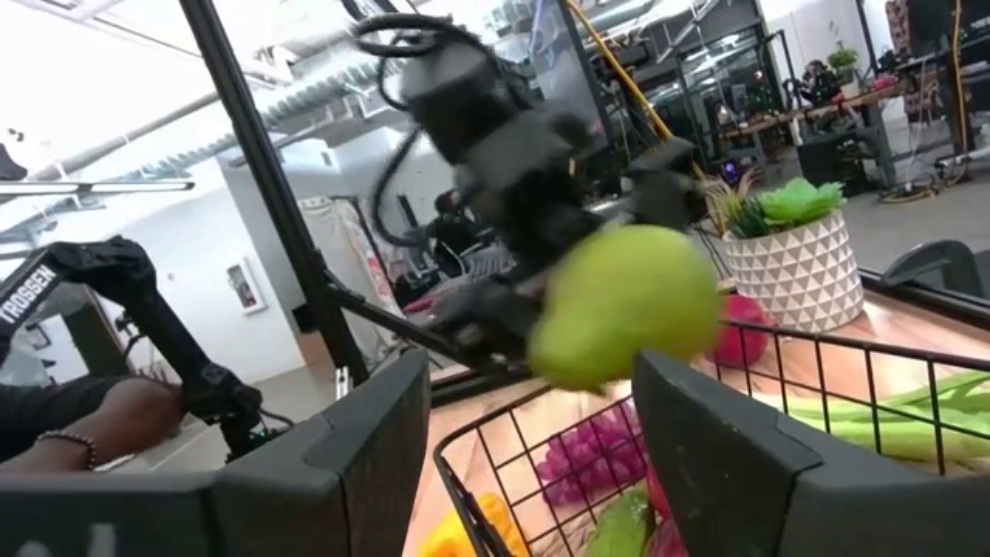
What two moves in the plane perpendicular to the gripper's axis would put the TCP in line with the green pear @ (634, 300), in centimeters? 5.7 to the right, 3.7 down
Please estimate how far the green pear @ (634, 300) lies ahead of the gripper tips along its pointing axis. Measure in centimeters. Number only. 12.3
